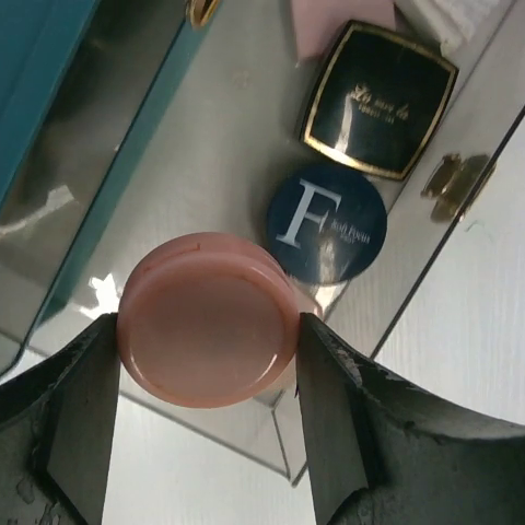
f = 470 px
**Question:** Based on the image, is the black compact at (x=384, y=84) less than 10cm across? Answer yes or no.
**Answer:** Yes.

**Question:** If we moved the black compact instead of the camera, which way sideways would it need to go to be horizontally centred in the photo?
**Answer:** left

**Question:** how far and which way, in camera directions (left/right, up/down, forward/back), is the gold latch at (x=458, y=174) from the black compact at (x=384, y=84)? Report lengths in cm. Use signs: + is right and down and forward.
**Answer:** 3.3, 4.5, -0.7

